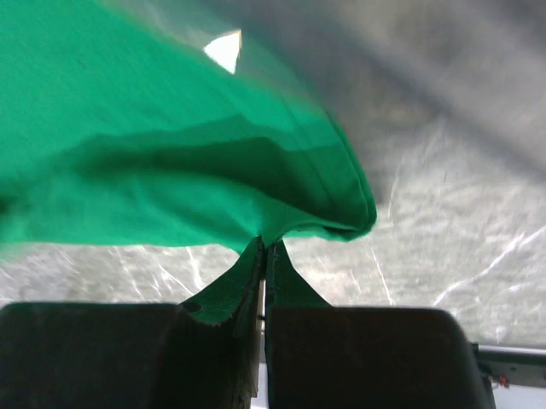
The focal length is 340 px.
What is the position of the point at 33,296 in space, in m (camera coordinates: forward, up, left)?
(0.491, -0.138, 0.365)

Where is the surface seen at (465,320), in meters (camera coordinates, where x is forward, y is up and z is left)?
(0.299, -0.106, -0.167)

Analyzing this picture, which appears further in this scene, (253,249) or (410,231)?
(410,231)

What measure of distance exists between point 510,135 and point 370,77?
0.073 m

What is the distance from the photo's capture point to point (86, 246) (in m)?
0.328

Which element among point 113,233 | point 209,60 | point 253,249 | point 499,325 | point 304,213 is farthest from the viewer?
point 499,325

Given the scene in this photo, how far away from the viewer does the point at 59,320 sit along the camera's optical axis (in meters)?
0.033

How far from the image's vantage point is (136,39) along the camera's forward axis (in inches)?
6.06

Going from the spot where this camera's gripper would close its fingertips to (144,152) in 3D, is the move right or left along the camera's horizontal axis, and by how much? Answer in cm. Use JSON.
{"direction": "left", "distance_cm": 8.0}

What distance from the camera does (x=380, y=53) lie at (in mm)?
139

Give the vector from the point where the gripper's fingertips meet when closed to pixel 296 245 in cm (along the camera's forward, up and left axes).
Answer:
(10.9, -1.5, -1.8)

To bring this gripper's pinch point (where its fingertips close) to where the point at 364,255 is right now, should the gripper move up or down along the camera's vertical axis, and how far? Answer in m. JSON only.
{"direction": "down", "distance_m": 0.021}

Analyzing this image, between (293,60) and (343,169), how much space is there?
0.218 feet

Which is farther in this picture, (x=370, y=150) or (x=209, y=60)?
(x=370, y=150)

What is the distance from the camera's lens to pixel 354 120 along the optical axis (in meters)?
0.166

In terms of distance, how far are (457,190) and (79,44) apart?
0.210 metres

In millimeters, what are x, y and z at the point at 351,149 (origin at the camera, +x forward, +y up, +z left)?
(179, 29, -39)

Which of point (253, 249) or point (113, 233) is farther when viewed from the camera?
point (113, 233)

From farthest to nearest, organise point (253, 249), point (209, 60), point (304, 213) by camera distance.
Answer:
point (304, 213)
point (209, 60)
point (253, 249)

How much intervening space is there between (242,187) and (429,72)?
11.9 cm

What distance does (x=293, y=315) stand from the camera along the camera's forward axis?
0.033 meters

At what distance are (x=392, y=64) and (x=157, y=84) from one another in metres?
0.115

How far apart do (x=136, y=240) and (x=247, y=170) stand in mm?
129

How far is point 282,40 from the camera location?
0.468ft

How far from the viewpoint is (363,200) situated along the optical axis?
0.658 ft

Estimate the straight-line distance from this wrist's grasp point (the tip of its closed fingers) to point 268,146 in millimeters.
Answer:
62

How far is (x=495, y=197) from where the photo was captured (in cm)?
18.6
